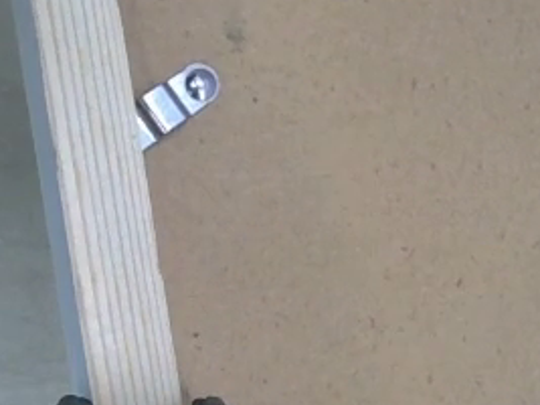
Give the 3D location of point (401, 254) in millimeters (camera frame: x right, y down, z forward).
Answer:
(31, 13, 218)

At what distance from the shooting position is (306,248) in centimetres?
21.1

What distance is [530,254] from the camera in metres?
0.226

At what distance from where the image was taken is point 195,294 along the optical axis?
0.197 meters

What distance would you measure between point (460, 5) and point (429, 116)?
2.8cm

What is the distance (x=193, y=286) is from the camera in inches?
7.76

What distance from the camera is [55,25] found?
14.2cm

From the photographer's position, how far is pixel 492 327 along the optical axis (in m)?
0.221

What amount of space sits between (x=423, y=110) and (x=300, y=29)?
0.036 metres

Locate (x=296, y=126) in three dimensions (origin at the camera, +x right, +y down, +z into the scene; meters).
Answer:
(0.005, -0.017, 0.214)

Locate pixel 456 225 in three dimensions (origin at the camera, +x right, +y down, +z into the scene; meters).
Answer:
(0.044, 0.006, 0.223)

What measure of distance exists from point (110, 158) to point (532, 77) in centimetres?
12.9

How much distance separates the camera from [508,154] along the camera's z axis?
228 millimetres

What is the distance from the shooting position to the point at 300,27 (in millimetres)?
216

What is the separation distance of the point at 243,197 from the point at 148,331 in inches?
2.84

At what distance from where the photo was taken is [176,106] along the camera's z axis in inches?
6.74

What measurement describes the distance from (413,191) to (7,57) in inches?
4.43

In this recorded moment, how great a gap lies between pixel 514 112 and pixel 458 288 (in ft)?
0.150
